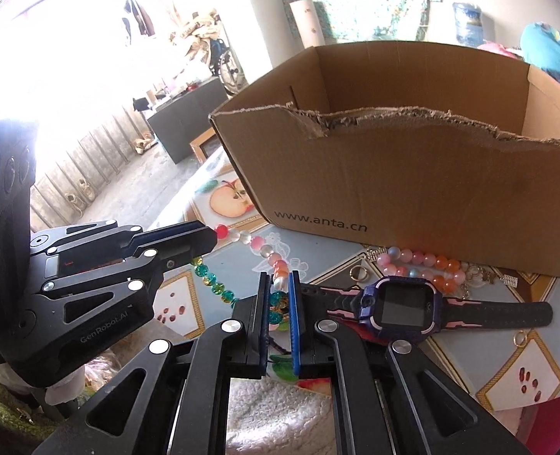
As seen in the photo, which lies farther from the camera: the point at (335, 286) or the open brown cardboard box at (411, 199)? point at (335, 286)
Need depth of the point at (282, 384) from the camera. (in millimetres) 137
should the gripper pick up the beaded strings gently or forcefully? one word Gently
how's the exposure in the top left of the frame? Very bright, blown out
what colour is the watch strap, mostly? The watch strap is mostly black.
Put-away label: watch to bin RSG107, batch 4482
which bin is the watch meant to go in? Bin RSG107
